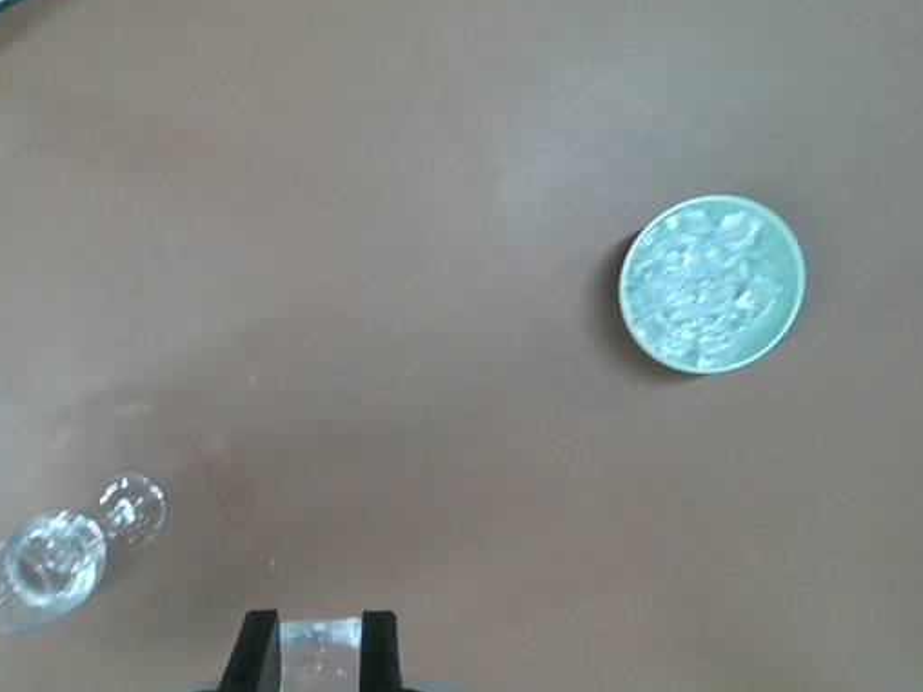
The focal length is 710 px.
> Before I do anything, I need to know how wide the small green bowl located at (774, 244) is. Tell me briefly.
13.4 cm or so.
> How far back from the lens is the small green bowl located at (774, 244)? Tell me briefly.
The depth is 53.8 cm.
